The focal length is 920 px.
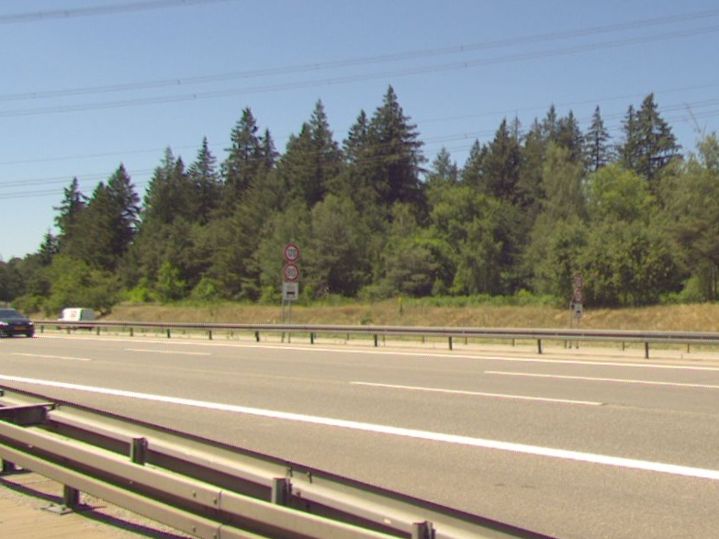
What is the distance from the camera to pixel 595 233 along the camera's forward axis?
69700 millimetres

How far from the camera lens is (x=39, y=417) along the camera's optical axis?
8879 millimetres

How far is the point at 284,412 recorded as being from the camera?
13364mm

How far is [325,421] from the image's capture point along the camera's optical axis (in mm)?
12124

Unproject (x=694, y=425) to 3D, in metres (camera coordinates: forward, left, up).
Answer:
(10.69, -4.10, -1.85)

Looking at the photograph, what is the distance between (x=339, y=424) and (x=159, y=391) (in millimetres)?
6005

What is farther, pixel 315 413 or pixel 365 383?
pixel 365 383

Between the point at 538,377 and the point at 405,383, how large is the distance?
290 centimetres

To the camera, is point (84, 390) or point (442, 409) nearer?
point (442, 409)

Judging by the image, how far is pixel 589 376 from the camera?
18.7 meters

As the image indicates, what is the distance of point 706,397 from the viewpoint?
13951 mm

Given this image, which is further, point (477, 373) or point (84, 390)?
point (477, 373)

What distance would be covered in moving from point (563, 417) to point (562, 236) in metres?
60.2

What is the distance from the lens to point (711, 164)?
68.8 m

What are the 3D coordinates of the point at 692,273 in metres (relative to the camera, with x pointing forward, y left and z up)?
(65.83, -24.97, -0.23)

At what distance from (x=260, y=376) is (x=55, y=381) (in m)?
4.12

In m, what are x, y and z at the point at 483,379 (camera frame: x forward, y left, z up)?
(18.50, -2.57, -2.18)

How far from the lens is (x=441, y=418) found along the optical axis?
12.0 metres

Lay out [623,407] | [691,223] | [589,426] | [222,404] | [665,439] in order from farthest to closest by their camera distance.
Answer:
[691,223] → [222,404] → [623,407] → [589,426] → [665,439]

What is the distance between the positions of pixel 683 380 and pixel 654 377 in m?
0.85

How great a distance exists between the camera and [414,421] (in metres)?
11.9

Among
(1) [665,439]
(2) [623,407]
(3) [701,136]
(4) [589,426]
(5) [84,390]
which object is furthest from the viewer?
(3) [701,136]

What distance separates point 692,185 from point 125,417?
6302cm
